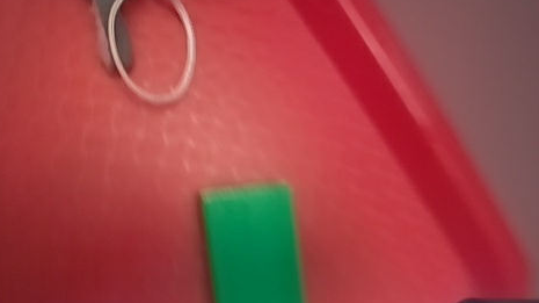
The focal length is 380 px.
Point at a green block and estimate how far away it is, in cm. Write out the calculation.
Position in the image: (255, 280)
Edge pixels: (212, 288), (302, 276)
Size in pixels = √((302 - 212)² + (288 - 276)²) = 91 px
True size ≈ 3.4 cm
Distance from the camera = focal length × true size / size in pixels = 380 × 3.4 / 91 = 14.2 cm
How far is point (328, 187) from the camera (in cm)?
15.6
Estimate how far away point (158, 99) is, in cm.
13.6
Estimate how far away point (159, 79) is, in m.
0.14
